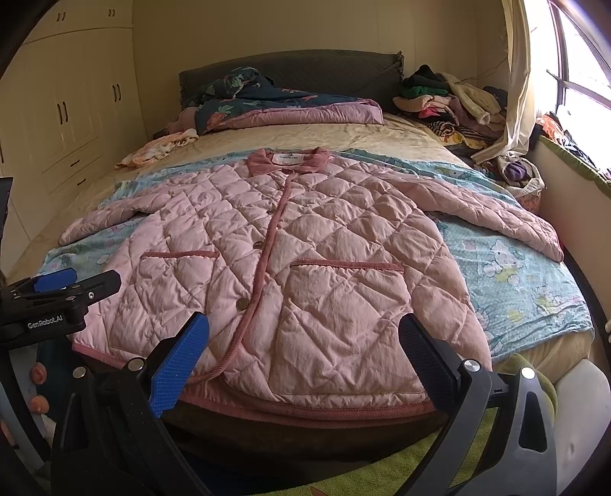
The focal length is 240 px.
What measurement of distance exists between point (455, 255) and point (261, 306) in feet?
0.97

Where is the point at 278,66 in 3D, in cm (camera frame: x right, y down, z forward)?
(-22.2, -163.2, 160.0)

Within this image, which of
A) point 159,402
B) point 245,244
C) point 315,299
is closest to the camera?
point 159,402

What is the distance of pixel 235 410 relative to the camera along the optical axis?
0.579 feet

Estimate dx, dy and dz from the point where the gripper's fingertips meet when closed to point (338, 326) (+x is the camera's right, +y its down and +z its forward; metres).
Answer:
(0.032, 0.036, 0.085)

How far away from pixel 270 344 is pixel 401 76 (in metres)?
2.31

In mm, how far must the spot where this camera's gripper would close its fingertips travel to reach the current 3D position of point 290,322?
100

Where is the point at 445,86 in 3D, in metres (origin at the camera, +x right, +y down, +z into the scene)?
(1.117, -1.295, 1.244)

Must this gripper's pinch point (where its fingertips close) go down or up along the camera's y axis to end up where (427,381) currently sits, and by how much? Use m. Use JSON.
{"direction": "down", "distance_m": 0.018}

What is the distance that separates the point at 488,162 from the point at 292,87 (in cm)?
169.0

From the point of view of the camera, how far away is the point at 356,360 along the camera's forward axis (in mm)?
188

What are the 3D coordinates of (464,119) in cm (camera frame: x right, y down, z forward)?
(118.7, -97.0, 122.3)

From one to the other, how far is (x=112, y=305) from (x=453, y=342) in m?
0.43

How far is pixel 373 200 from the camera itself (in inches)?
16.13

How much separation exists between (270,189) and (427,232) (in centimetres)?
31.7

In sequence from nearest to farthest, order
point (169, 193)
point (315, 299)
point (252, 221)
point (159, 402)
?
point (159, 402), point (315, 299), point (252, 221), point (169, 193)

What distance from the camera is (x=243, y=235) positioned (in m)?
0.33

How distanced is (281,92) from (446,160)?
1192 mm

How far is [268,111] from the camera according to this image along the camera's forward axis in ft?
3.99

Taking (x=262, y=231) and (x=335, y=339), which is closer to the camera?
(x=335, y=339)

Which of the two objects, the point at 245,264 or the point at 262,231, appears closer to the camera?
the point at 245,264

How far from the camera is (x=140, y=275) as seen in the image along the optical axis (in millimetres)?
276

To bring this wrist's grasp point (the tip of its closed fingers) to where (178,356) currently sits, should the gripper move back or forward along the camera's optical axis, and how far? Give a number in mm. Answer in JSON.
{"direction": "back", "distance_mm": 49}

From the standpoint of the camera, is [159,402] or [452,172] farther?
[452,172]

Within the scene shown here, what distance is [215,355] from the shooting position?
0.20 m

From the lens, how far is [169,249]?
32.3cm

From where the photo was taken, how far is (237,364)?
196mm
